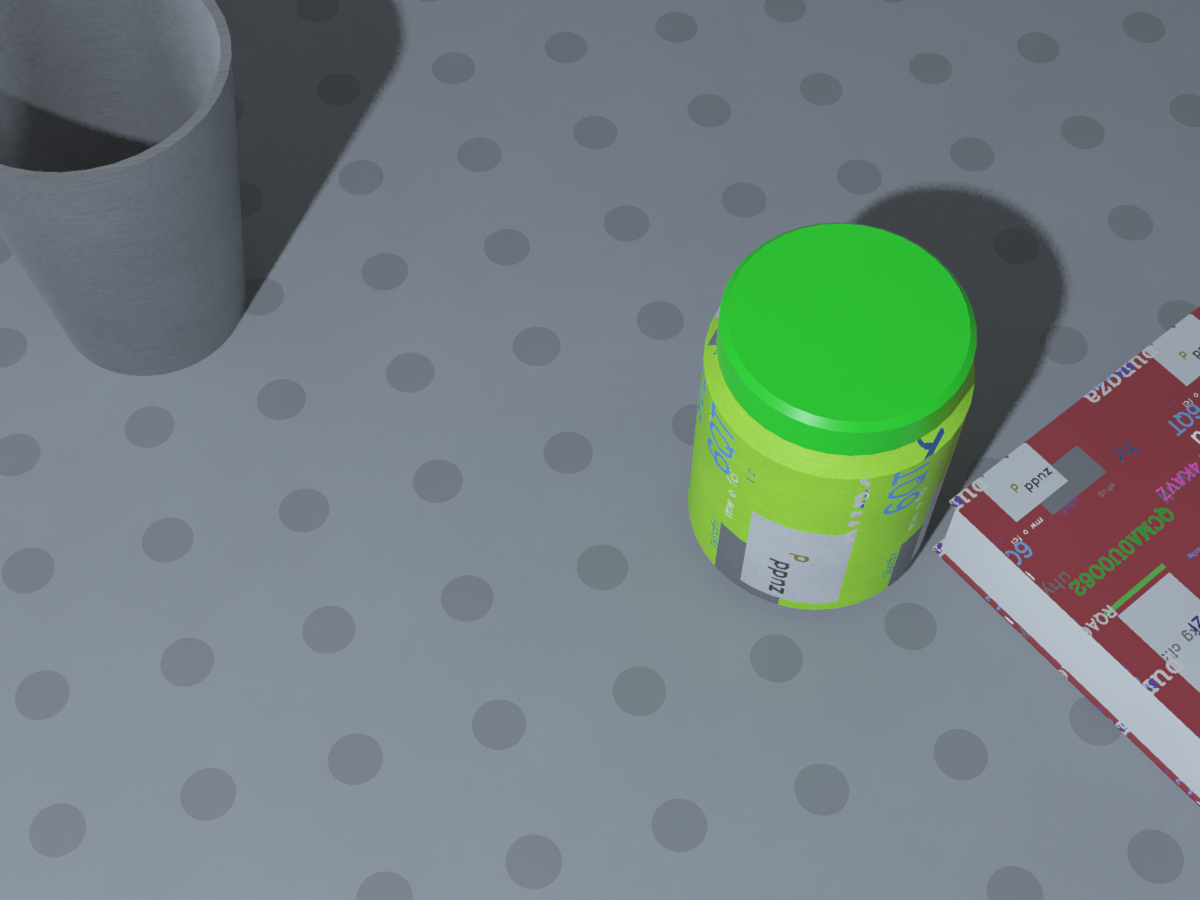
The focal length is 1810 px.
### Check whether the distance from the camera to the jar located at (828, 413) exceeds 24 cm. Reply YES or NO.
YES

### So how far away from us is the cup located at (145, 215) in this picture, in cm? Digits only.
49.8

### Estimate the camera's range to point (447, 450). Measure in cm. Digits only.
56.3

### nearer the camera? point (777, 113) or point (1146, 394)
point (1146, 394)

